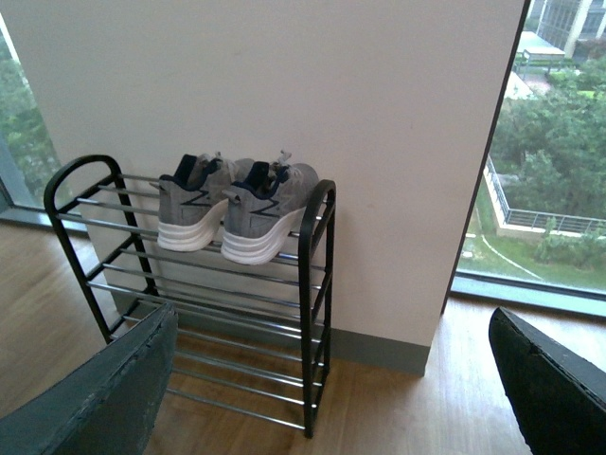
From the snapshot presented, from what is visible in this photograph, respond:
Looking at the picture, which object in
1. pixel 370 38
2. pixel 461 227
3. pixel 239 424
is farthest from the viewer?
pixel 239 424

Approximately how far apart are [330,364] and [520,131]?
2.467 feet

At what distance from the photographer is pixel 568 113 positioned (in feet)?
2.830

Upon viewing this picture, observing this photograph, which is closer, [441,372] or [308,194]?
[308,194]

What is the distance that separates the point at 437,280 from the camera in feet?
2.401

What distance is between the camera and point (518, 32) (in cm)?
50.3

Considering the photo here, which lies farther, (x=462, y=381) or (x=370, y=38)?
(x=462, y=381)

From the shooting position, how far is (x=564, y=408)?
0.244 feet

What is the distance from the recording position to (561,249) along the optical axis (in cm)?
108.9

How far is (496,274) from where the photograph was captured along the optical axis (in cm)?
119.1

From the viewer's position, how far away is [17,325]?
1.262m

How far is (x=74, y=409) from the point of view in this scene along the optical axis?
6.3 cm

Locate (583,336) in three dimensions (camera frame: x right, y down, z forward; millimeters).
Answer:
(756, 283, 1006)

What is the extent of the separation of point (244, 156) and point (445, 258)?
1.365 ft

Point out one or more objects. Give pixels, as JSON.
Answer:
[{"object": "rack", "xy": [317, 285]}]

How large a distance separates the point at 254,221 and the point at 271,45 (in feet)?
0.922

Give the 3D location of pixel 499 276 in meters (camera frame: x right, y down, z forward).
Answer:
(0.623, 0.141, 1.190)

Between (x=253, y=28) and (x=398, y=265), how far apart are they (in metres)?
0.486
